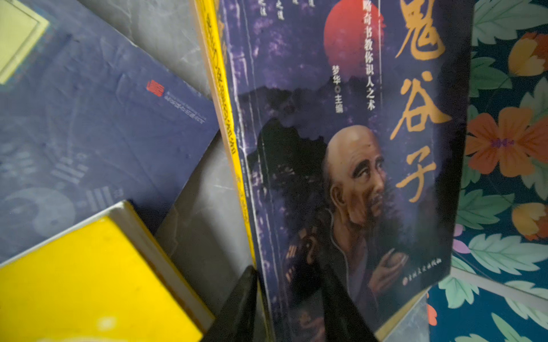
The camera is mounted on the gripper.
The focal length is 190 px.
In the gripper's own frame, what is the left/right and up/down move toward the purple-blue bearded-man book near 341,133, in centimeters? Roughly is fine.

Slide 3 cm right and 6 cm up.

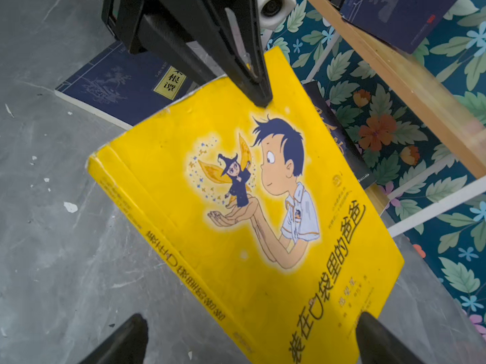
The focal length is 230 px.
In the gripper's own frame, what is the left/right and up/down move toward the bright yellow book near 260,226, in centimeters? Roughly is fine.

Slide 1 cm right and 1 cm up.

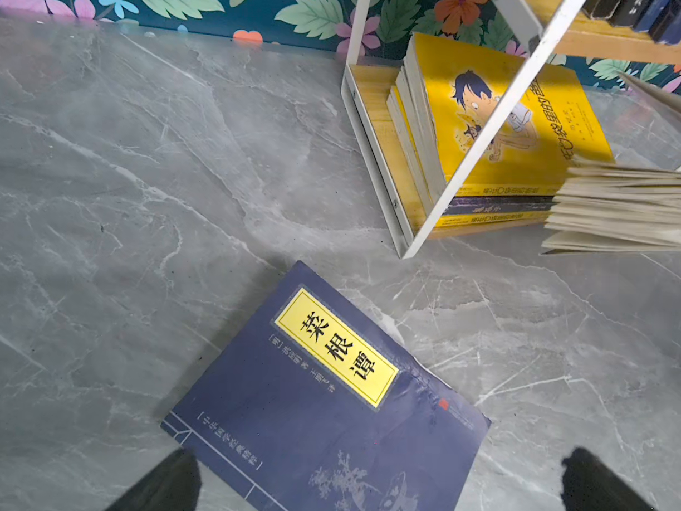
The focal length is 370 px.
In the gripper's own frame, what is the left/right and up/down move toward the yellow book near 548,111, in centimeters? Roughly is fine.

Slide 17 cm right and 4 cm up.

